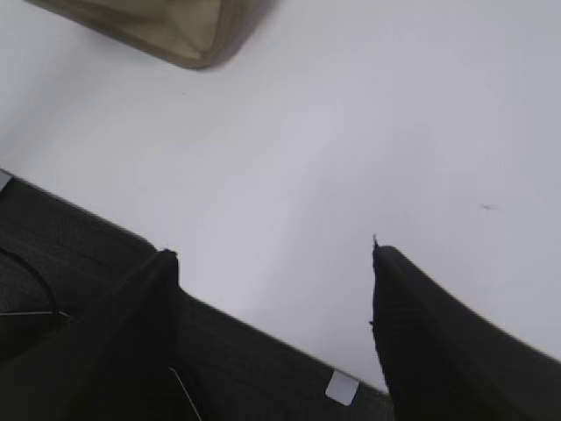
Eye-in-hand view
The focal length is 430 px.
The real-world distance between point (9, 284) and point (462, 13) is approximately 1280 mm.
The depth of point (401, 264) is 107 mm.
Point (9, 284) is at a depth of 1200 mm.
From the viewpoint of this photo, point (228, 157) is 397 mm away.
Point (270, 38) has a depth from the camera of 450 mm.
